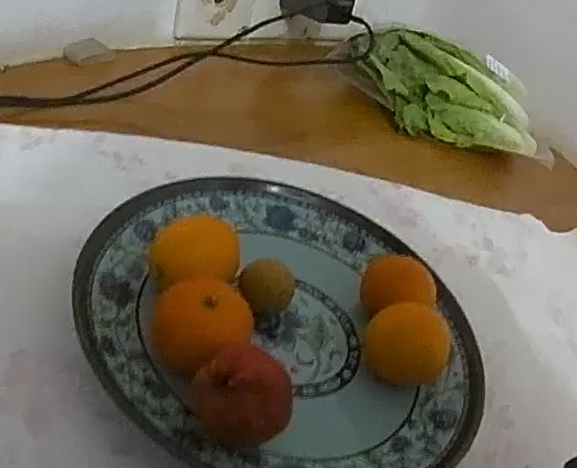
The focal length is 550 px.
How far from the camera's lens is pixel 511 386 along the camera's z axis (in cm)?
25.5

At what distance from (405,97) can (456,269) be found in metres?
0.234

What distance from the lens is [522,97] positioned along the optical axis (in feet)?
1.829

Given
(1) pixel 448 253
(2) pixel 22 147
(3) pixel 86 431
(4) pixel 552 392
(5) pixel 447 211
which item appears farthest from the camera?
(5) pixel 447 211

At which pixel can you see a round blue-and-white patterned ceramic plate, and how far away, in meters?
[454,441], 0.192 meters

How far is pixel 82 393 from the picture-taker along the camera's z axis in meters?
0.173

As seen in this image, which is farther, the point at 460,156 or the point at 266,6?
the point at 266,6

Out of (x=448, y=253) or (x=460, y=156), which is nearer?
(x=448, y=253)

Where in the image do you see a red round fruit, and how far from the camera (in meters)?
(242, 401), 0.156 meters

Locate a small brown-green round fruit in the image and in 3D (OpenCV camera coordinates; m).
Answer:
(267, 286), at (-0.008, 0.021, 0.219)

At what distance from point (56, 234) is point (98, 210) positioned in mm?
30

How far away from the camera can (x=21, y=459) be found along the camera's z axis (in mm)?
146

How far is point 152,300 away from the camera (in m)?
0.212

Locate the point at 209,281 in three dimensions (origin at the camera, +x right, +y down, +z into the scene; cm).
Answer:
(-2.8, 1.7, 18.9)

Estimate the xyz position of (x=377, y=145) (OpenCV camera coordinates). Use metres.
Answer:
(0.073, -0.073, 0.440)

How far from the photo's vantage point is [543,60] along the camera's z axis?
65.1 cm

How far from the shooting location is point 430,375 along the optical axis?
21.0 cm

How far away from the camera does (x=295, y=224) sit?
0.921 feet

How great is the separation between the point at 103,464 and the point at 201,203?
141 mm

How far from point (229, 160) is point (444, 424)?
20.7 cm
